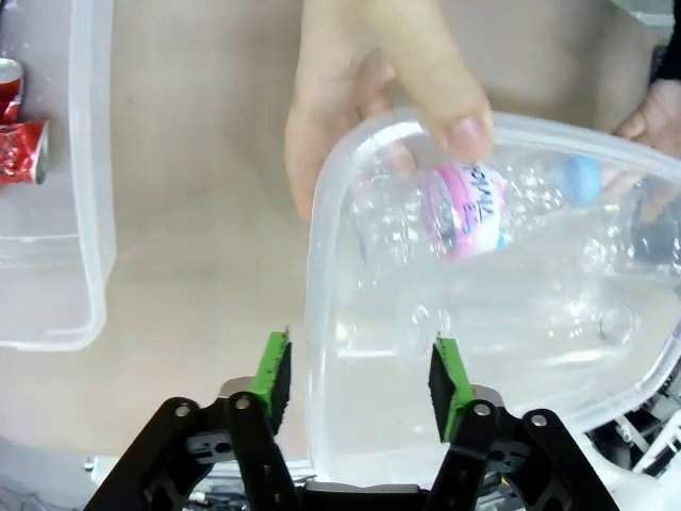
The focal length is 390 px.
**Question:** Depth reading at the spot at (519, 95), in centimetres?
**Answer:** 30.8 cm

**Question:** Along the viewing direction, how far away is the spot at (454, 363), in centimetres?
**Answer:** 13.0 cm

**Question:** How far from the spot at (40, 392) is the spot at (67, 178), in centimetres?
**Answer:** 27.7 cm

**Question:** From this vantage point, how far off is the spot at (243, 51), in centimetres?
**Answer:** 25.4 cm

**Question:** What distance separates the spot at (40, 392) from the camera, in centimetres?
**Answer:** 34.6 cm

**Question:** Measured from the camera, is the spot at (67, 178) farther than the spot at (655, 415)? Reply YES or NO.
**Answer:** NO

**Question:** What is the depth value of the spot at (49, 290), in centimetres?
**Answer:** 30.0 cm

